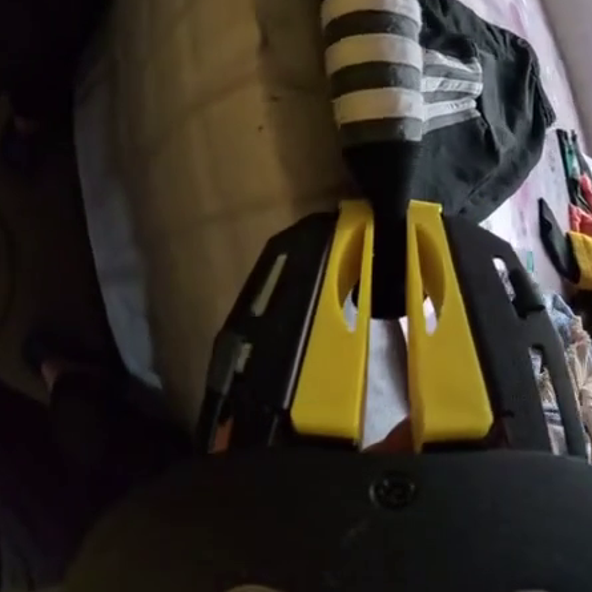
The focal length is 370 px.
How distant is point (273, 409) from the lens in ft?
0.23

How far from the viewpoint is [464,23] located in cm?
43.8

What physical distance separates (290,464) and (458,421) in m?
0.03

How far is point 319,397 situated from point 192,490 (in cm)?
2.8

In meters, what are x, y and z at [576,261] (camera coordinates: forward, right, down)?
(0.808, 0.736, -0.056)

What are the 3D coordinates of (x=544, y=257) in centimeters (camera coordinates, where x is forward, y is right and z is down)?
(70.8, 54.7, -6.3)

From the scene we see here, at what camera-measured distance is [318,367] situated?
75 mm

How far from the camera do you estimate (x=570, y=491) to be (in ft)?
0.14

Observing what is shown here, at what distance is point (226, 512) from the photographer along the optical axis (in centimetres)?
5.3

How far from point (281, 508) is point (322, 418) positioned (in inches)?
0.76

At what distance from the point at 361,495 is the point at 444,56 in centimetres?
38.9

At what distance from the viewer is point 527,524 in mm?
43

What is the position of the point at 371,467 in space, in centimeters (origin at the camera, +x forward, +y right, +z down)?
(5.4, 1.0, 2.6)

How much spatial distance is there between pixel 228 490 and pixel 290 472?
0.40 inches

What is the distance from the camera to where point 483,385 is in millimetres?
66

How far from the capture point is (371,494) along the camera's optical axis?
0.05m

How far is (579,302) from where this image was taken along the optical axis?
2.720 feet
